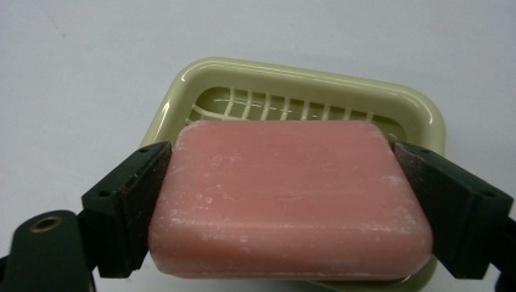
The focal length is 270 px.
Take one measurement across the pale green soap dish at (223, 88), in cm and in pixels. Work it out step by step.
Real span ≈ 12.0 cm
Edge pixels: (163, 101), (437, 109)
Span in the image = √((437 - 163)² + (109 - 101)²) = 274 px
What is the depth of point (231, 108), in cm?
14.1
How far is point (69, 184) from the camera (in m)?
0.15
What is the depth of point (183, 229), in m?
0.06
